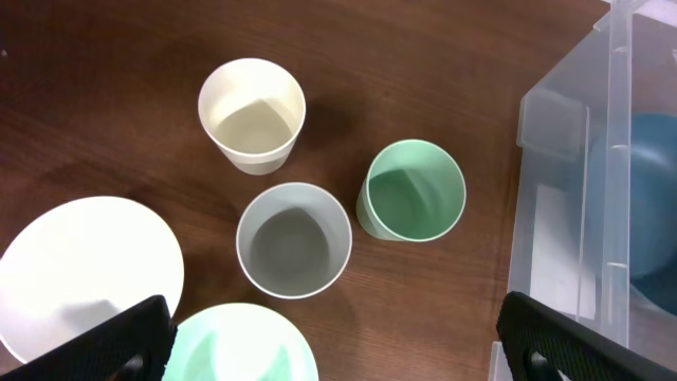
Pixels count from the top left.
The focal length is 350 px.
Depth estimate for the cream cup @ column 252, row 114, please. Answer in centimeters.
32 centimeters or so.
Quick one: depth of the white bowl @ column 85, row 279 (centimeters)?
27 centimeters.
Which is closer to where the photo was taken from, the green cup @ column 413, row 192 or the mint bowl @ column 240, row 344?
The mint bowl is in front.
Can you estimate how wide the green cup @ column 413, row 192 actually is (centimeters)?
Best guess: 8 centimeters.
